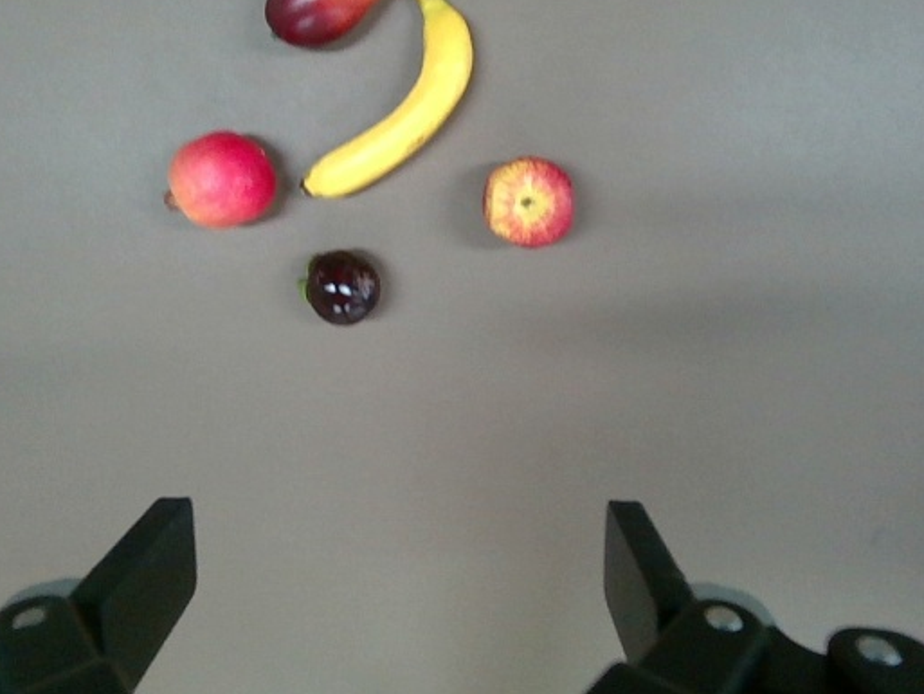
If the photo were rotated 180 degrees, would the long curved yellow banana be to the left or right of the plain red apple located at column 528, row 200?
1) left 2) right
2)
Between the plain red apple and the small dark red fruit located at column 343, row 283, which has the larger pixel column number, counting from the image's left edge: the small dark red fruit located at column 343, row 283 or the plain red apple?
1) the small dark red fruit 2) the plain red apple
2)
